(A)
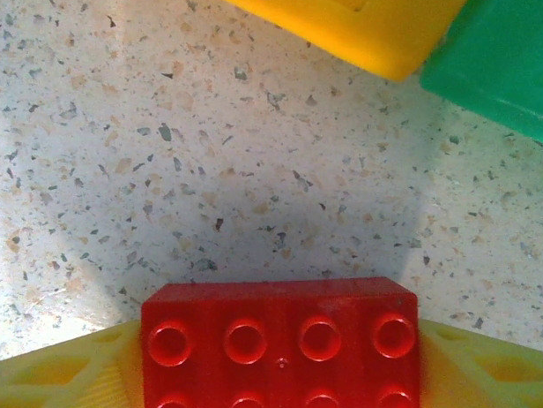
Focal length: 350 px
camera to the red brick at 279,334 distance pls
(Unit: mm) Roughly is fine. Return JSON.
{"value_mm": 77}

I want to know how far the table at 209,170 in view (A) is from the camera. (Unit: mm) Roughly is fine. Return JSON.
{"value_mm": 97}

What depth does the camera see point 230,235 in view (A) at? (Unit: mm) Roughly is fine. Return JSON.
{"value_mm": 97}

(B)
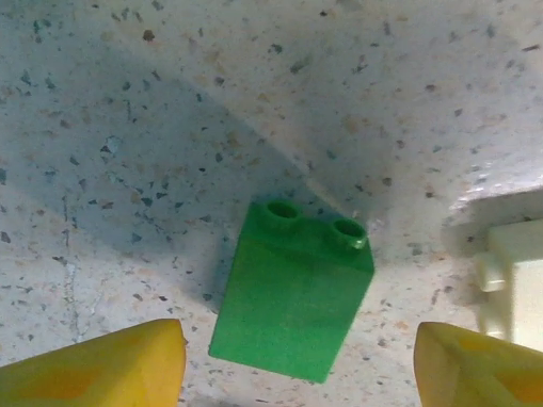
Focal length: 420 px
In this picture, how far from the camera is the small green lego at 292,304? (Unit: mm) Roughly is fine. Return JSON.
{"value_mm": 98}

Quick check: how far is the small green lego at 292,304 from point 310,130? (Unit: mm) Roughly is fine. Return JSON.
{"value_mm": 41}

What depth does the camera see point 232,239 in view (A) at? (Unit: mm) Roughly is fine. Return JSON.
{"value_mm": 97}

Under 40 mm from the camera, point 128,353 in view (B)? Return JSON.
{"value": false}

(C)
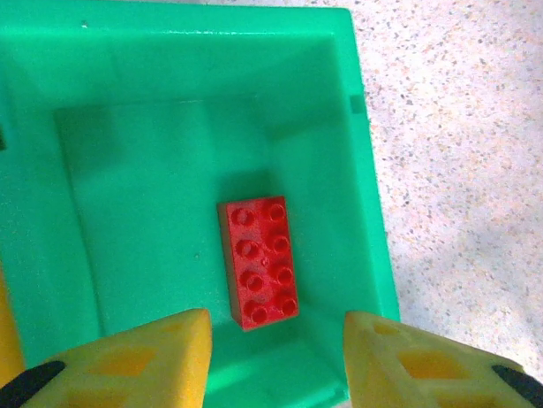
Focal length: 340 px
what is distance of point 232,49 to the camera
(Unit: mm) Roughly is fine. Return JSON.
{"value_mm": 118}

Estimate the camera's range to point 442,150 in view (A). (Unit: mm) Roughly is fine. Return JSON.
{"value_mm": 99}

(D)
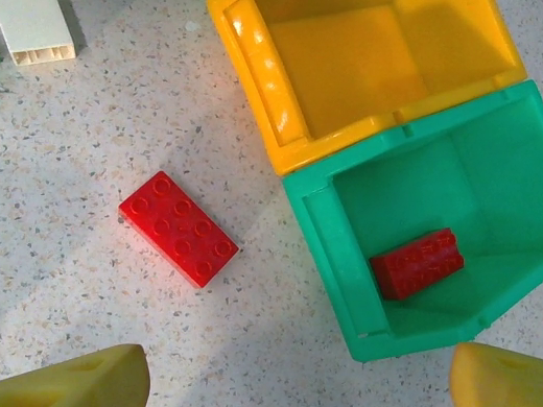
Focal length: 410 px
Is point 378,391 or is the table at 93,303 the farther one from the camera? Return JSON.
{"value": "point 378,391"}

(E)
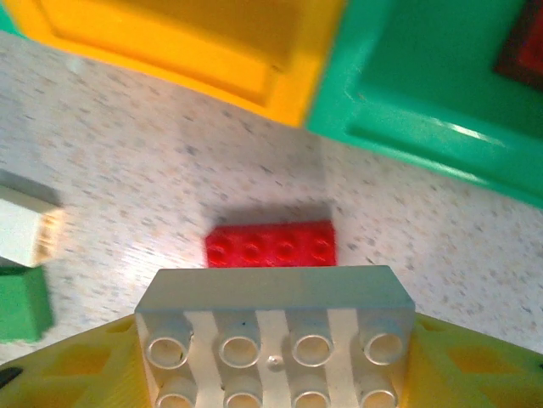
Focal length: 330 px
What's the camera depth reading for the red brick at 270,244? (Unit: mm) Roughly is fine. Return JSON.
{"value_mm": 156}

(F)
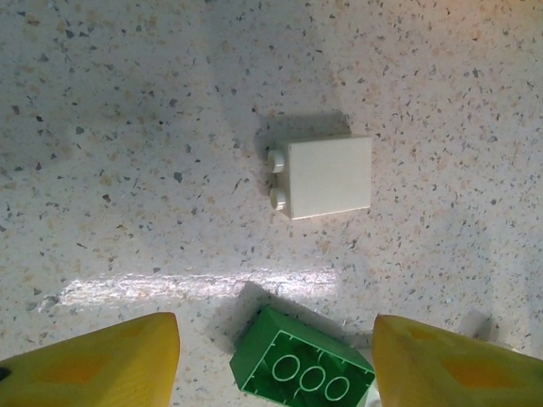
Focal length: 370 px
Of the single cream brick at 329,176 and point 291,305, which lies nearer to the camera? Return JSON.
{"value": "single cream brick at 329,176"}

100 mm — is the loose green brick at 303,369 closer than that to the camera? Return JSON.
{"value": false}

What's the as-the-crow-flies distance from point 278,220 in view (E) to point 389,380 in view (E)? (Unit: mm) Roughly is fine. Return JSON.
{"value_mm": 105}

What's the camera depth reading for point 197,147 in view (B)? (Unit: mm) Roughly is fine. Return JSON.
{"value_mm": 99}

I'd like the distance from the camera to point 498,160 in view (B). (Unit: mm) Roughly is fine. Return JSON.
{"value_mm": 93}

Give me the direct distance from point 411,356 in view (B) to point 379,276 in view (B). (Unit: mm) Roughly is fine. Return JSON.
{"value_mm": 31}

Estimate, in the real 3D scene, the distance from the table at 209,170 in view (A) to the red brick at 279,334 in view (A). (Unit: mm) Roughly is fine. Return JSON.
{"value_mm": 47}

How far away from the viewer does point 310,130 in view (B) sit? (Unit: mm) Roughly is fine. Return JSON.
{"value_mm": 95}

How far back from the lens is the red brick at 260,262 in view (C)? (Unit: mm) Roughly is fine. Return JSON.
{"value_mm": 172}

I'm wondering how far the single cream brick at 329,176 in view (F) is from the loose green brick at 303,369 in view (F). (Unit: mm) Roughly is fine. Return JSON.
{"value_mm": 87}

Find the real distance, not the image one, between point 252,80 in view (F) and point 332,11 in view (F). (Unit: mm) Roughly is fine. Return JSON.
{"value_mm": 46}

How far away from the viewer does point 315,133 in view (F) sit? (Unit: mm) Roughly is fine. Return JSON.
{"value_mm": 163}

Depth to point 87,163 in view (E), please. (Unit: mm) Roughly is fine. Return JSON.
{"value_mm": 177}

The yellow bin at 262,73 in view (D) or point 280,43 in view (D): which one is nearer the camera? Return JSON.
{"value": "yellow bin at 262,73 in view (D)"}

